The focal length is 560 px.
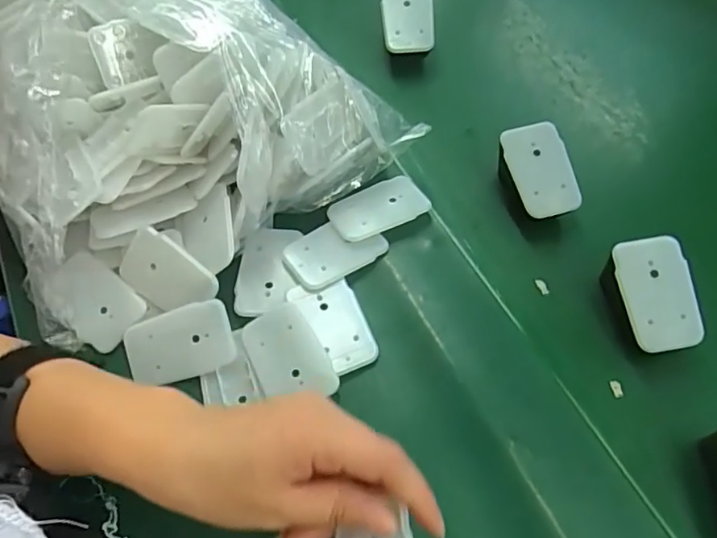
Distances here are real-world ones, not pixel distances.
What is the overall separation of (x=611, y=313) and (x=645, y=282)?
3.6 centimetres

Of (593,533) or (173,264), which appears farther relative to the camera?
(173,264)

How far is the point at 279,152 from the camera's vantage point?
0.374m

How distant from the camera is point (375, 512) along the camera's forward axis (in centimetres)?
25.1

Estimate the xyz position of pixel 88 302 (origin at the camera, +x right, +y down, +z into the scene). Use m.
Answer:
(-0.180, 0.022, 0.374)

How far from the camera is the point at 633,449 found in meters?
0.330

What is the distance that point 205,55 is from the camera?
36.3cm

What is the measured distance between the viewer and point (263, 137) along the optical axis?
0.356 meters

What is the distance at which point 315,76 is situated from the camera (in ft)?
1.229

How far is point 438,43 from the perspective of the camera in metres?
0.470

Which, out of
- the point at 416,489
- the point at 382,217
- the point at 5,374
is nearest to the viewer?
the point at 416,489

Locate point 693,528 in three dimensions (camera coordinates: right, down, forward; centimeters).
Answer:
(18.6, 14.5, 31.2)

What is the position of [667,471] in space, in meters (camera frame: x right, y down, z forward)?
(0.179, 0.117, 0.324)

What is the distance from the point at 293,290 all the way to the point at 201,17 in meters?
0.192

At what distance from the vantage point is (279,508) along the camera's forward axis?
0.245m

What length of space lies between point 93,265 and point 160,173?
7.8 centimetres

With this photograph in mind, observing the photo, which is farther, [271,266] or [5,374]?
[271,266]

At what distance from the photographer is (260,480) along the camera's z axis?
24.0cm

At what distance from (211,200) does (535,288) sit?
0.750 ft

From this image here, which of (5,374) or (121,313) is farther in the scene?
(121,313)

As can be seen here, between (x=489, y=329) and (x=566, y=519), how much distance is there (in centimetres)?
12.0

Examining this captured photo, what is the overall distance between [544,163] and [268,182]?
190 millimetres

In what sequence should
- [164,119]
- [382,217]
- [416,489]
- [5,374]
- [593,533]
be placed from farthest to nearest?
[382,217] > [164,119] > [593,533] > [5,374] > [416,489]
